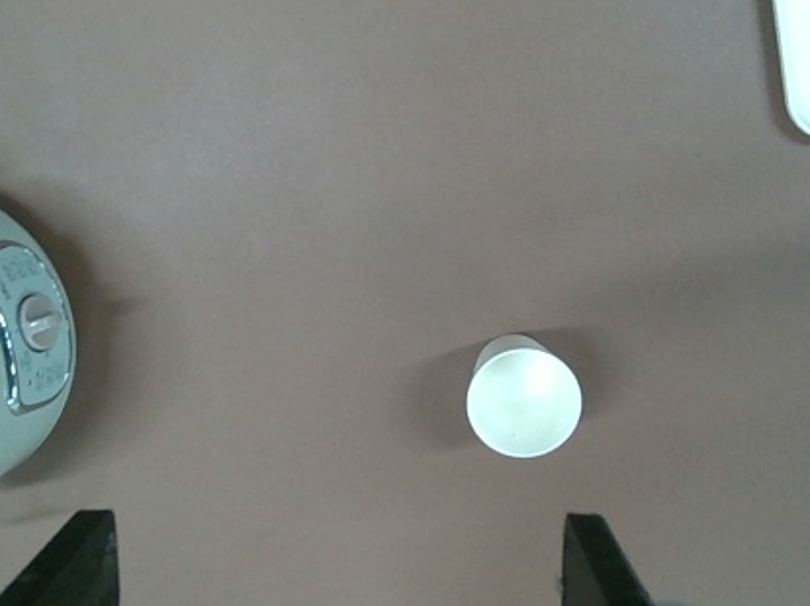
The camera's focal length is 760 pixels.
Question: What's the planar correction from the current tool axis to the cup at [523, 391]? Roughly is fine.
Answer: right: 0.10 m, down: 0.05 m

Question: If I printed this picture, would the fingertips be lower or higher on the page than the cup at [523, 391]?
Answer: lower

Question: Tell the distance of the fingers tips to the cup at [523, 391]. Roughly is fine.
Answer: ~0.37 m

